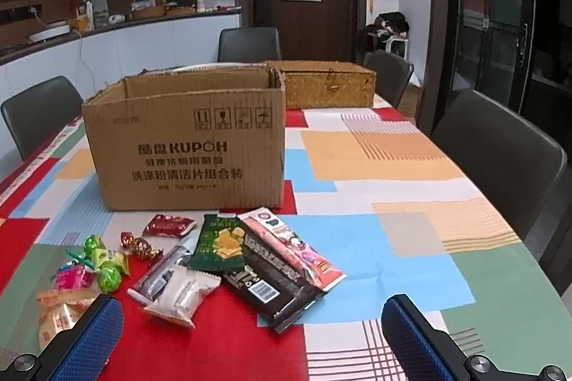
Of the green chip bag at (x=218, y=252) and the cardboard box at (x=198, y=137), the smaller one in real life is the green chip bag.
Horizontal centring requires the cardboard box at (x=198, y=137) to move toward the right.
Vertical direction in the photo, the cardboard box at (x=198, y=137) to the green chip bag at (x=218, y=252): down.
